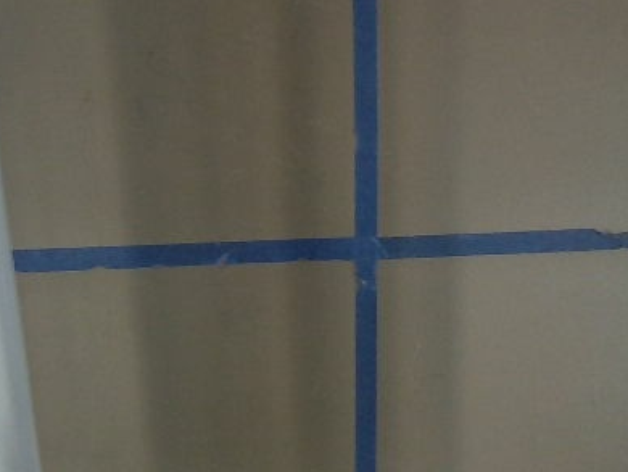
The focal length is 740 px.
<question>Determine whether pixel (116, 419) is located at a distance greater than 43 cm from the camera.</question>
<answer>No.</answer>
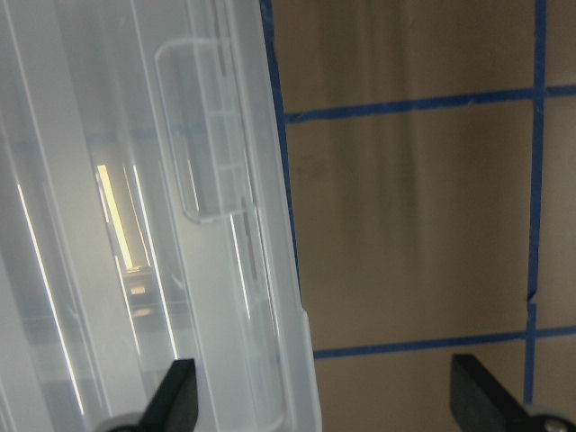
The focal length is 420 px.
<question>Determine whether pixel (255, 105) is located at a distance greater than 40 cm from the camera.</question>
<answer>No.</answer>
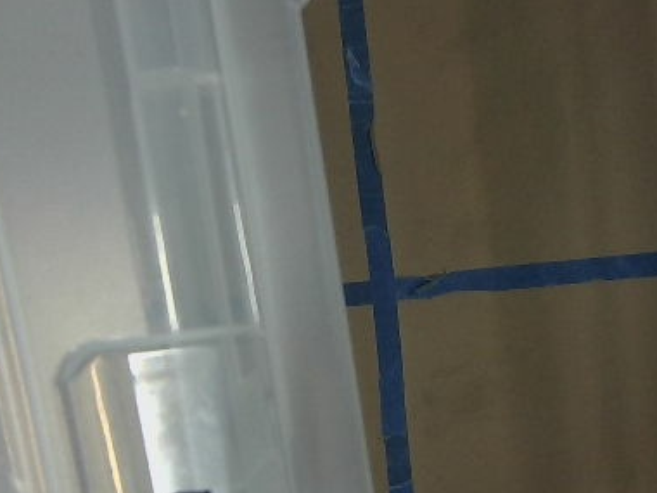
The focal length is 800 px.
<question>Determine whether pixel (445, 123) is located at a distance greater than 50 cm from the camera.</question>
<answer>No.</answer>
